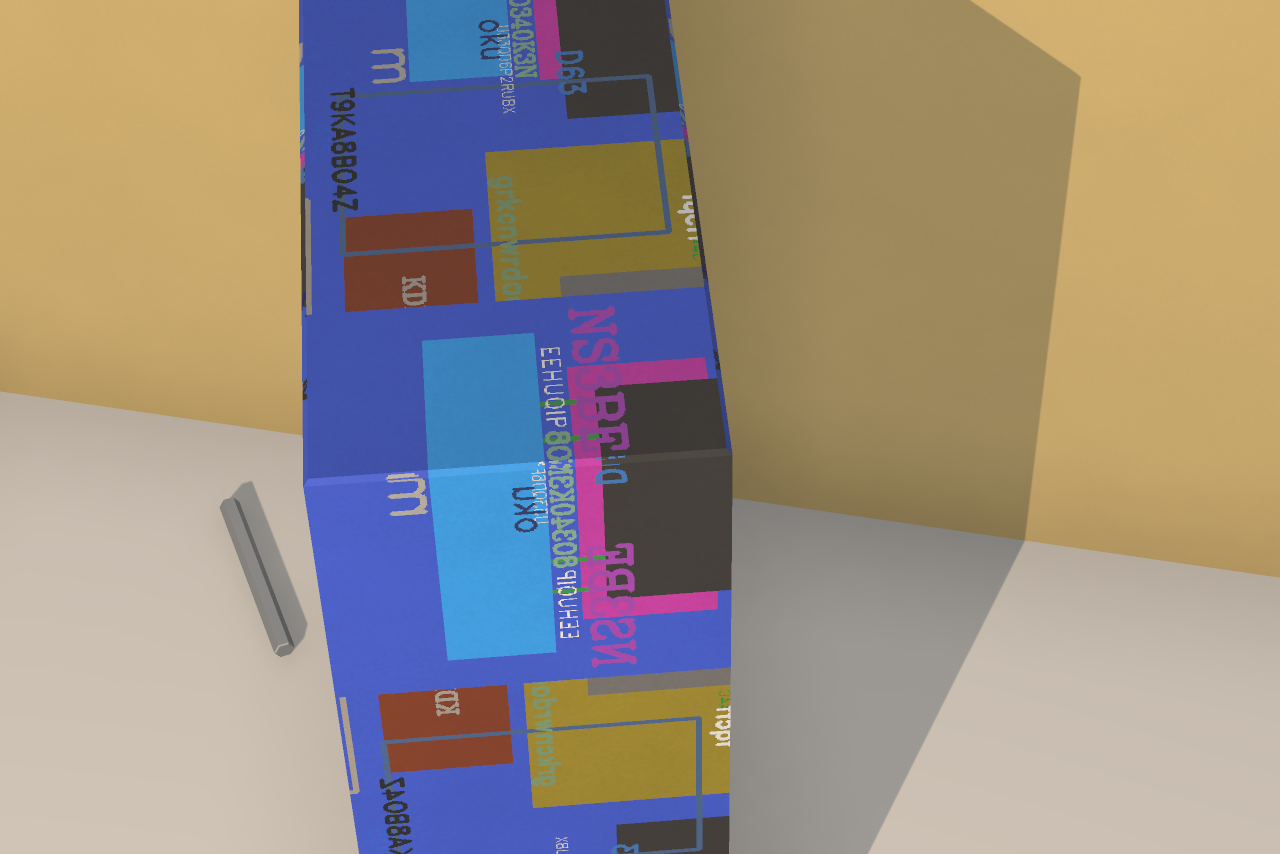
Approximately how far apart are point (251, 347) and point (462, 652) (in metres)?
0.243

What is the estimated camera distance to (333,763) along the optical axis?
649mm

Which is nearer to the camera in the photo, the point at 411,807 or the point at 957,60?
the point at 411,807

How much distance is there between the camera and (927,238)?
62.5 cm

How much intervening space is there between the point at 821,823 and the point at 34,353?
224 millimetres

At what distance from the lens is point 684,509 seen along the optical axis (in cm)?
44.6

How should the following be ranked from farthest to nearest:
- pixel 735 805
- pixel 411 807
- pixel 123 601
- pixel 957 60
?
pixel 123 601 → pixel 735 805 → pixel 957 60 → pixel 411 807

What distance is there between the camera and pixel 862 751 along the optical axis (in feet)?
2.128

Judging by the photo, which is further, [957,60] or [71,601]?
[71,601]

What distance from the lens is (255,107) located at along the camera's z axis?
0.637 meters

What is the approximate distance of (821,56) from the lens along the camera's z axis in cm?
59.4

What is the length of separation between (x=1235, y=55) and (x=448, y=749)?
8.29 inches

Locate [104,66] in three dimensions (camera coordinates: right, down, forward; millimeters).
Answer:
(-115, -77, 638)

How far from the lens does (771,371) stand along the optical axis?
26.16 inches

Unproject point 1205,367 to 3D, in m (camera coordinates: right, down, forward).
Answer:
(0.121, -0.013, 0.636)

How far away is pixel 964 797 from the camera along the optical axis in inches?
25.20

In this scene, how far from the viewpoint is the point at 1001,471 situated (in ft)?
2.208

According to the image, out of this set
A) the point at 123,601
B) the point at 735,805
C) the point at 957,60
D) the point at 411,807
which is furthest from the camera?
the point at 123,601

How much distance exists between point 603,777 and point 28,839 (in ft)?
0.629

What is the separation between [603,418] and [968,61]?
176 millimetres

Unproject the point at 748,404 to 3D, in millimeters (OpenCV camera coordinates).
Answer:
(25, -5, 674)

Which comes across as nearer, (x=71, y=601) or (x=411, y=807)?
(x=411, y=807)

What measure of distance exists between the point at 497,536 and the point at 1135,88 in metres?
0.199
